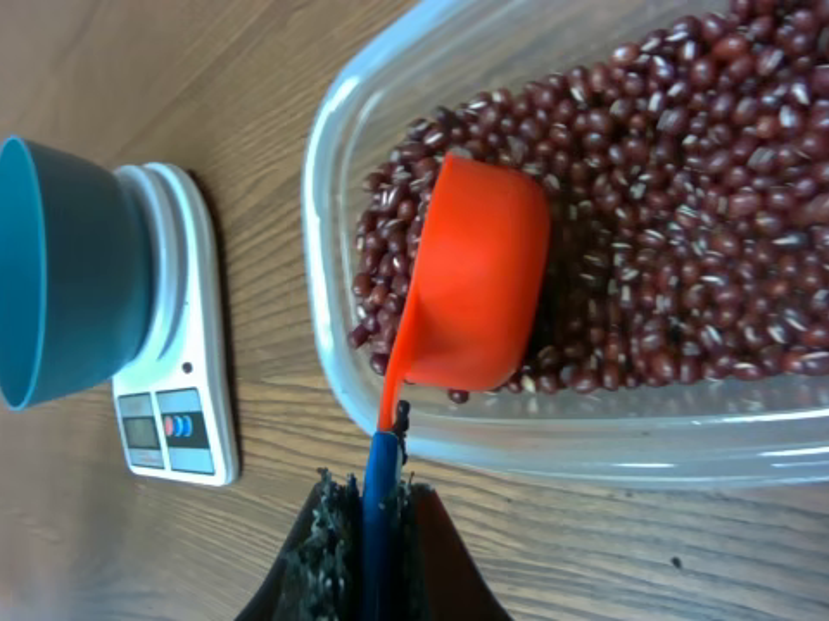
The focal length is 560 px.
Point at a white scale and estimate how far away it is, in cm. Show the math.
Position in the image: (173, 406)
Endpoints: (147, 164), (181, 479)
Size in pixels = sqrt((181 - 147)^2 + (479 - 164)^2) = 317 px
Physical size ≈ 20.9 cm
Distance = focal length * physical size / size in pixels = 560 * 20.9 / 317 = 36.9 cm
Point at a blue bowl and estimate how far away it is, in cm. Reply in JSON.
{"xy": [69, 242], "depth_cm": 29.1}
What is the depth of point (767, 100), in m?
0.130
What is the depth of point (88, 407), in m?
0.553
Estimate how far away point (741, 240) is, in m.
0.142
